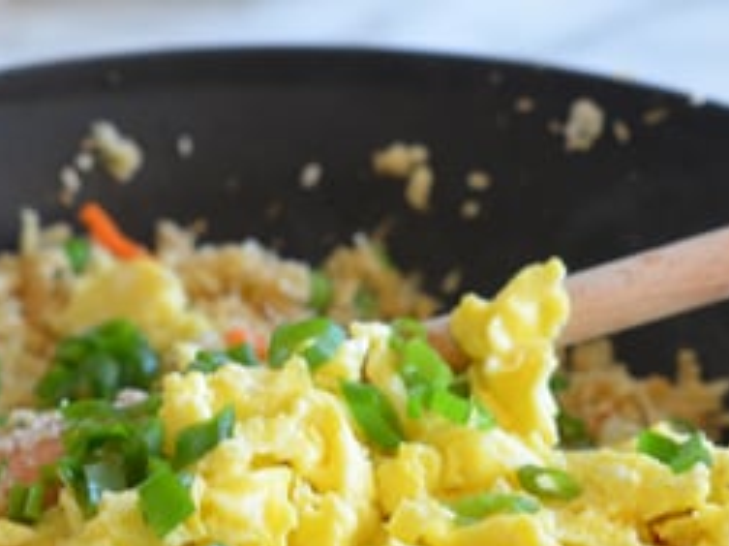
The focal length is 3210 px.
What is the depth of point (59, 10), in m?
0.839
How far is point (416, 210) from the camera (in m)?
0.662
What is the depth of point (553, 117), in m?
0.647
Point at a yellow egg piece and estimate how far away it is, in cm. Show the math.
Position in the image: (135, 303)
Opposite edges: (74, 291), (207, 326)
Size in the image = sqrt((207 - 74)**2 + (326 - 291)**2) = 138 px
True size ~ 2.7 cm
Distance from the camera = focal length * true size / size in the image = 3210 * 2.7 / 138 = 62.8 cm
